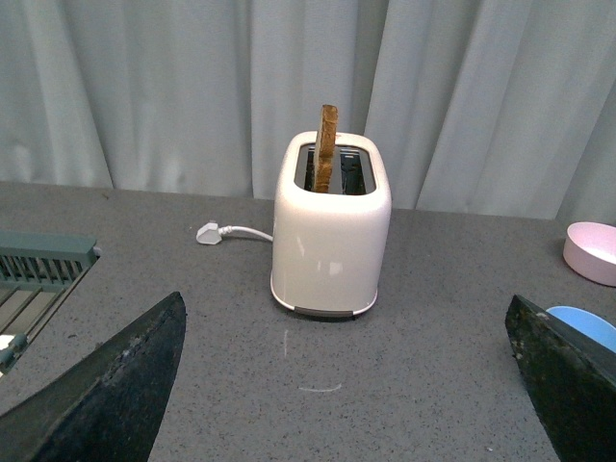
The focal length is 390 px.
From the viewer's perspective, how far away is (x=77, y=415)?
6.1 centimetres

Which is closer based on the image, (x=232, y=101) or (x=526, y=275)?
(x=526, y=275)

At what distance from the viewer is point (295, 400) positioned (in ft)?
1.257

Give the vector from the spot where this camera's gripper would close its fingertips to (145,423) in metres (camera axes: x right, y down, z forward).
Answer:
(-0.043, 0.018, -0.021)

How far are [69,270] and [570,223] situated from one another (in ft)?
2.831

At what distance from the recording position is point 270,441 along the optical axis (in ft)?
1.142

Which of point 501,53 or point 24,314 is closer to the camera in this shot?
point 24,314

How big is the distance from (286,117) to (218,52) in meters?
0.143

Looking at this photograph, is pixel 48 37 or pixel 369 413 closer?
pixel 369 413

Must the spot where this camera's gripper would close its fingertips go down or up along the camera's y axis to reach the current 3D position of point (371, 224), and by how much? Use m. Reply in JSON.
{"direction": "up", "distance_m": 0.034}

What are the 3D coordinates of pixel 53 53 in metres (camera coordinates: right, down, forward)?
(-0.399, -0.288, 0.598)

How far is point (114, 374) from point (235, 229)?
0.536 metres

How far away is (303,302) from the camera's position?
1.500ft

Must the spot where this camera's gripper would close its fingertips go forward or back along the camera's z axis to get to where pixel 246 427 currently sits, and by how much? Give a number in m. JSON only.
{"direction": "forward", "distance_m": 0.255}

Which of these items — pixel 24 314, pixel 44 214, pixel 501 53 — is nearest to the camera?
pixel 24 314

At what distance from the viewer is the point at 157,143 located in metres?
0.696

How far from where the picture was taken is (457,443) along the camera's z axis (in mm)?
355

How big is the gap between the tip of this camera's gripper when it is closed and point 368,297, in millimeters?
374

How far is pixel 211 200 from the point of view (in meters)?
0.722

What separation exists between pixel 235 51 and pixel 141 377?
2.021 feet

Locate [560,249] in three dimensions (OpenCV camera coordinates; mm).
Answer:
(425, 22, 639)

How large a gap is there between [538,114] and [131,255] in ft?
2.214

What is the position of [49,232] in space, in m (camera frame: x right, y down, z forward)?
(-0.415, -0.007, 0.612)

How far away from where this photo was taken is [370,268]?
17.20 inches

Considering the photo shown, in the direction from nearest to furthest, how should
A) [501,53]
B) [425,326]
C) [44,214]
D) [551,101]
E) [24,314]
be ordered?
1. [425,326]
2. [24,314]
3. [501,53]
4. [551,101]
5. [44,214]

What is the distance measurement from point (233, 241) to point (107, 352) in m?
0.544

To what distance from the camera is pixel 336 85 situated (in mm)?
600
